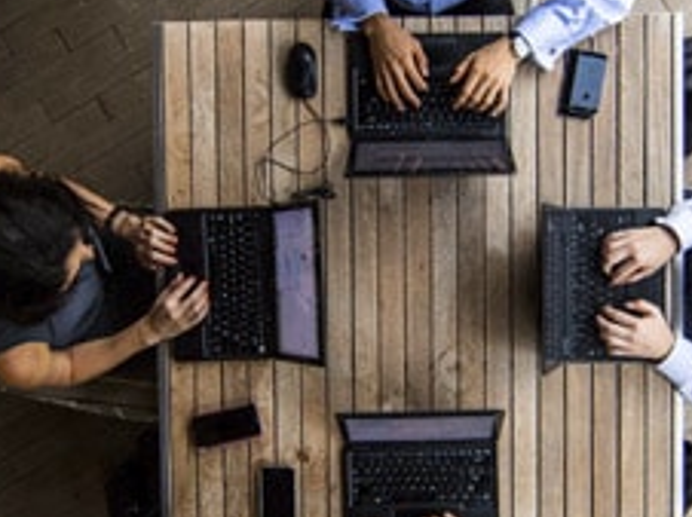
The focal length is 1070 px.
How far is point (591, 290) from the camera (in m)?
2.404
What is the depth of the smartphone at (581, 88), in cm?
245.1
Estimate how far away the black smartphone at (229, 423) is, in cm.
250.3
